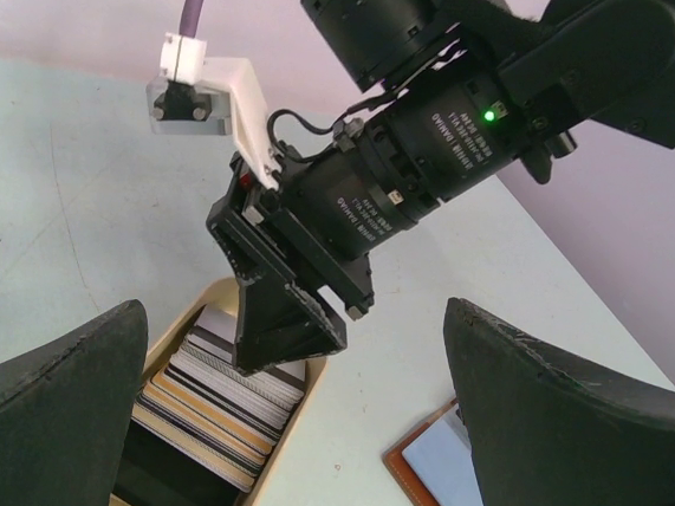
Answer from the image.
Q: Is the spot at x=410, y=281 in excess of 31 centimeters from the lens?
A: Yes.
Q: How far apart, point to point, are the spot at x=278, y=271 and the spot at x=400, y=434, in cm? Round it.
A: The distance is about 22 centimeters.
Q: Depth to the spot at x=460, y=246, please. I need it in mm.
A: Depth: 649 millimeters.
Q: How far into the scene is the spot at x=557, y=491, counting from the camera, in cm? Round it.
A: 9 centimeters, roughly.
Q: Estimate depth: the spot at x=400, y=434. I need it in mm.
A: I'd say 404 millimeters.
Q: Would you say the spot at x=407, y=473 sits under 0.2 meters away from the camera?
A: No.
